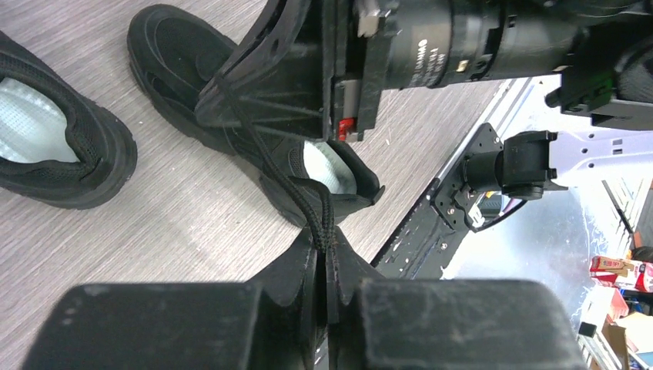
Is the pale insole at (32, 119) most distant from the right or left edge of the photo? right
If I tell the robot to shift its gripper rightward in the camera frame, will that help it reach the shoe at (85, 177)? no
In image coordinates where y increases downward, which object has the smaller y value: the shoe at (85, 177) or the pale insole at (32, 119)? the pale insole
